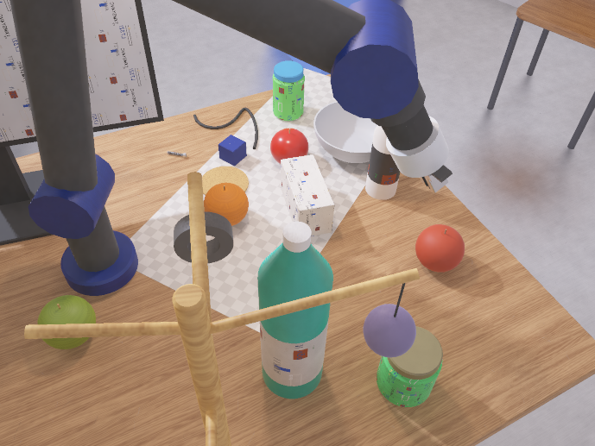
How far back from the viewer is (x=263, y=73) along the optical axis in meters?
2.565

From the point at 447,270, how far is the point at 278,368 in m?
0.349

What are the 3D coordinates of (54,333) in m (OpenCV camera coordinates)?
(-0.151, 0.069, 0.352)

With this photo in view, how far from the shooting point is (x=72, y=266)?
0.892m

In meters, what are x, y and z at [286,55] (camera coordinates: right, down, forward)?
(-0.054, -0.812, 2.674)

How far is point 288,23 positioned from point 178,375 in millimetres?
524

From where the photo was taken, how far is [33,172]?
1068mm

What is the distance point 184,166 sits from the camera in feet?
3.626

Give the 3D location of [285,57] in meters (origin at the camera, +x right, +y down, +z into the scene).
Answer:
(-0.058, -0.801, 2.663)

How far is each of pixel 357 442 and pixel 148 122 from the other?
0.618 metres

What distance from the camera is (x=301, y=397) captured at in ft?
2.595

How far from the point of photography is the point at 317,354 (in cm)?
72.1

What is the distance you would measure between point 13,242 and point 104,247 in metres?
0.217

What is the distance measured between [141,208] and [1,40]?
0.355 meters

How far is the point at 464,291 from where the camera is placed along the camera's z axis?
0.919 metres

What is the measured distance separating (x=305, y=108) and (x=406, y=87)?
0.707m

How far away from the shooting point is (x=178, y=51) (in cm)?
267.2

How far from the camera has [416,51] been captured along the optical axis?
2.734 m
